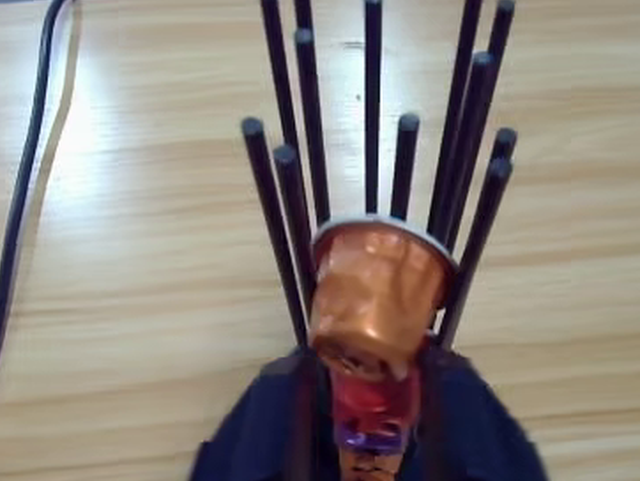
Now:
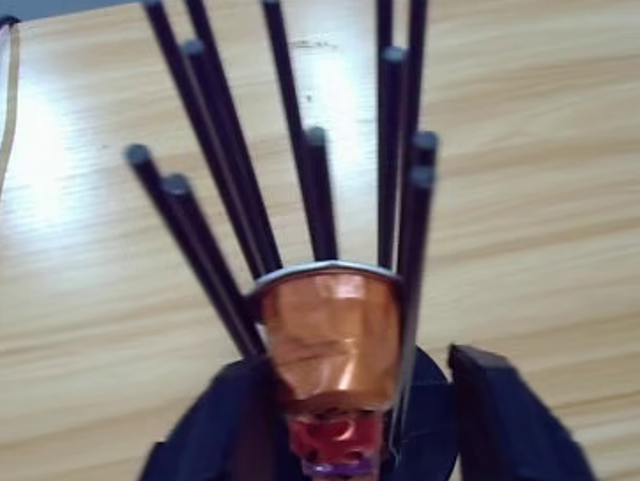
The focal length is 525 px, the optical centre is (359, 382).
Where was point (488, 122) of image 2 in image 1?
[530, 137]
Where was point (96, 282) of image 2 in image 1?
[139, 253]
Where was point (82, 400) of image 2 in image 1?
[117, 364]
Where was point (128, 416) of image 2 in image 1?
[161, 384]
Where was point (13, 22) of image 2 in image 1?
out of view
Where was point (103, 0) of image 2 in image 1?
out of view
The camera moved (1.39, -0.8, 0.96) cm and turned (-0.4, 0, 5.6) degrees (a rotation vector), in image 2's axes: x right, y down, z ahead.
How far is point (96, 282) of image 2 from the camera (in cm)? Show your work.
Match in image 1: (139, 253)
Lens distortion: small
Without the rotation = (139, 253) rotated by (0.4, 0, -5.6) degrees = (127, 271)
Disparity in x = 127 − 96 = 31 px
Pixels from centre = 127 − 359 = -232 px
Depth = (focal length × move right − pixels from centre × move ahead) / disparity = (525 × 1.39 − (-232) × 0.96) / 31 = (729.75 − (-222.72)) / 31 = 952.47 / 31 = 30.7 cm
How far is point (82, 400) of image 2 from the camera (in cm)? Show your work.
Match in image 1: (117, 364)
Lens distortion: small
Without the rotation = (117, 364) rotated by (0.4, 0, -5.6) degrees = (116, 384)
Disparity in x = 116 − 82 = 34 px
Pixels from centre = 116 − 359 = -243 px
Depth = (focal length × move right − pixels from centre × move ahead) / disparity = (525 × 1.39 − (-243) × 0.96) / 34 = (729.75 − (-233.28)) / 34 = 963.03 / 34 = 28.3 cm
